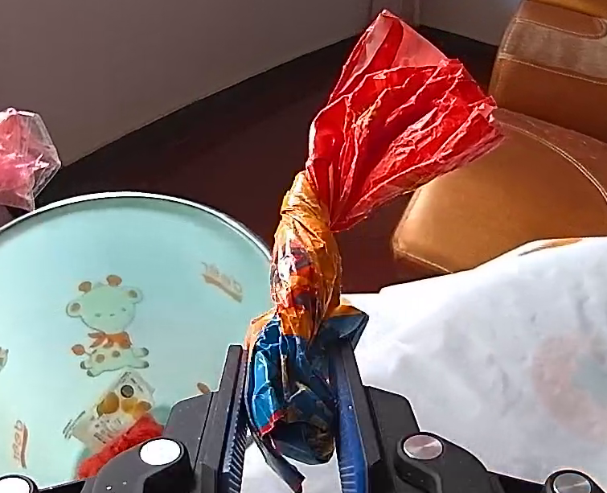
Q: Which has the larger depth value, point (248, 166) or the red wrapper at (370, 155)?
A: Point (248, 166) is deeper.
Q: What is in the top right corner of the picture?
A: It is part of a brown seat with visible stitching.
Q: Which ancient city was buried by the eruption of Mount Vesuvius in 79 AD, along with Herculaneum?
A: Pompeii was buried by the eruption.
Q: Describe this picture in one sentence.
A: A gripper holds up a twisted, colorful crinkled wrapper in front of a round pale green surface with a cartoon giraffe, a white sheet and a brown seat.
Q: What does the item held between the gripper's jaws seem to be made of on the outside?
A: Thin, crinkly plastic
